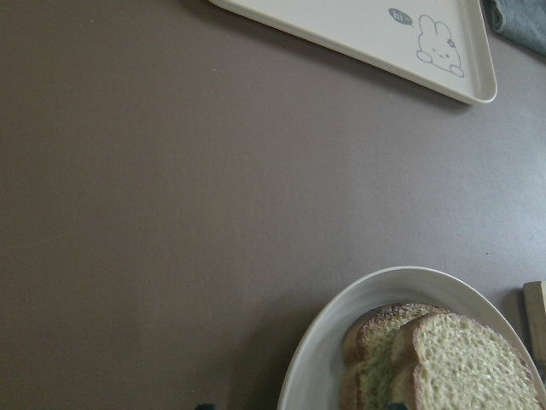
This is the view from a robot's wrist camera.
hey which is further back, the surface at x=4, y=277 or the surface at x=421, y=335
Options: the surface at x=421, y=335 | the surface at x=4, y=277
the surface at x=421, y=335

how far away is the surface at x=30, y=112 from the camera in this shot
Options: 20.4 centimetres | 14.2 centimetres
20.4 centimetres

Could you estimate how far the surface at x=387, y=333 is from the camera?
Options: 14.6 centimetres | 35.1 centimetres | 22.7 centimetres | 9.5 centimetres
22.7 centimetres

